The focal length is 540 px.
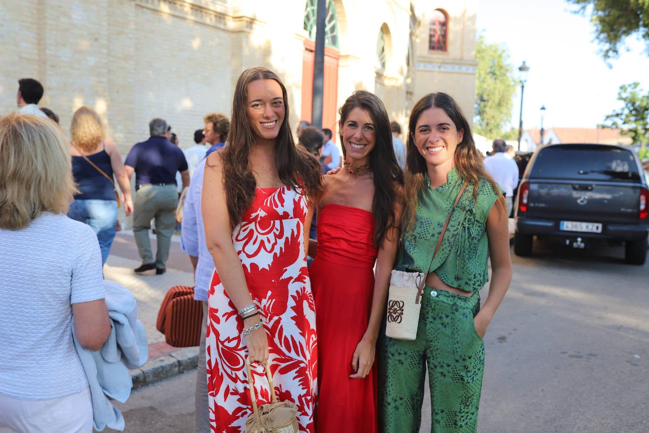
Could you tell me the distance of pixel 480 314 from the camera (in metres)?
2.46

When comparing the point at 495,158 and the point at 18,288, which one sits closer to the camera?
the point at 18,288

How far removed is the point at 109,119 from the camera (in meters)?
10.1

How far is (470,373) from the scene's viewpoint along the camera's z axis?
2404 mm

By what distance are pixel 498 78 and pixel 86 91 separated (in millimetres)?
62181

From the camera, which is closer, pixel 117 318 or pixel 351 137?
pixel 117 318

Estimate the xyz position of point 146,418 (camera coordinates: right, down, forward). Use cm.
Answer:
(-128, 145, 390)

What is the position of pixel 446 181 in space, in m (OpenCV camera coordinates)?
(0.56, -0.16, 2.50)

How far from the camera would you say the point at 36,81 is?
221 inches

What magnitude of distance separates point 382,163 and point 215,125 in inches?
113

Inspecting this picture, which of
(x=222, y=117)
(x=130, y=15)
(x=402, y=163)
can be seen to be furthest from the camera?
(x=130, y=15)

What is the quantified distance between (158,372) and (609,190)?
7.47 m

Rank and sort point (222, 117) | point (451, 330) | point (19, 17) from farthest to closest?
point (19, 17), point (222, 117), point (451, 330)

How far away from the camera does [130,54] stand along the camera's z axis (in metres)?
10.4

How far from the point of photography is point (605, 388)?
4469 mm

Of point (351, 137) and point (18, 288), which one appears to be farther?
point (351, 137)

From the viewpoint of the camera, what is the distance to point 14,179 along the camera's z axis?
1.87 meters

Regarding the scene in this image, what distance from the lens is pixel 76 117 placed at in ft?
17.4

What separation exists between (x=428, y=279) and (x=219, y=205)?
987 mm

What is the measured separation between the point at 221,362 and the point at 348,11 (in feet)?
55.5

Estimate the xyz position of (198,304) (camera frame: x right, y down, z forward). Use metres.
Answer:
(-0.80, 0.55, 3.43)

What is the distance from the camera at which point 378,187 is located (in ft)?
8.82

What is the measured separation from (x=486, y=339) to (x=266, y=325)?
3.82 meters
